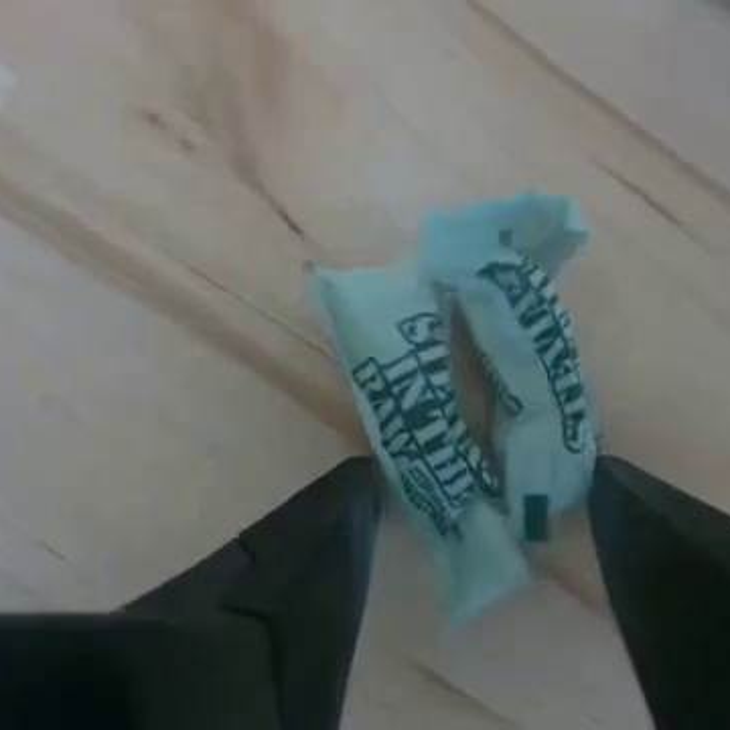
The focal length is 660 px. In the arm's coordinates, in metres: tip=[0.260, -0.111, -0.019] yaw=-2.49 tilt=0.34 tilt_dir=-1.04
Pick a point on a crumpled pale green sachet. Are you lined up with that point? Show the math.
Crumpled pale green sachet: at (414, 416)
Spot straight below the gripper: (484, 481)
Gap right in the picture ≈ -0.012 m
Gap up in the picture ≈ 0.012 m
Picture right, in the arm's axes = (cos(yaw), sin(yaw)) = (cos(-2.49), sin(-2.49)) = (-0.795, -0.606)
Picture up, in the arm's axes = (-sin(yaw), cos(yaw)) = (0.606, -0.795)
Move = gap right * picture right + gap up * picture up = -0.012 * (-0.795, -0.606) + 0.012 * (0.606, -0.795) = (0.017, -0.002) m
Target = tip + move = (0.260, -0.111) + (0.017, -0.002) = (0.277, -0.113) m
Distance to move = sqrt(0.017^2 + (-0.002)^2) = 0.017 m
Lined up (within 0.02 m)? 0.017 < 0.02, so yes
